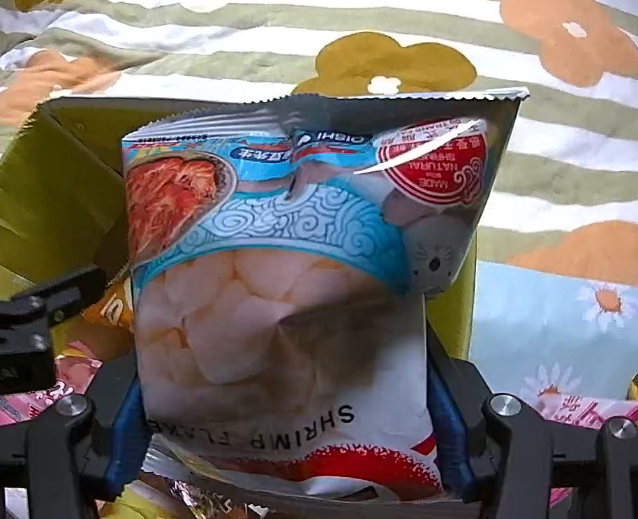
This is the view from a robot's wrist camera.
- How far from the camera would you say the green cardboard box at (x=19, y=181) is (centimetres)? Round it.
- 26 centimetres
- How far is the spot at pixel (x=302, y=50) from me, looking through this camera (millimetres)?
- 667 millimetres
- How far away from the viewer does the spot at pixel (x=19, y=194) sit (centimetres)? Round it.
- 26 centimetres
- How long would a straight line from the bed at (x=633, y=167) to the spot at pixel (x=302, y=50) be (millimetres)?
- 576 millimetres
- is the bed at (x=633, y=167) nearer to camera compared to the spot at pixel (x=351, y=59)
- yes
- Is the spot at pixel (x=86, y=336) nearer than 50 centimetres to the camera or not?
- yes
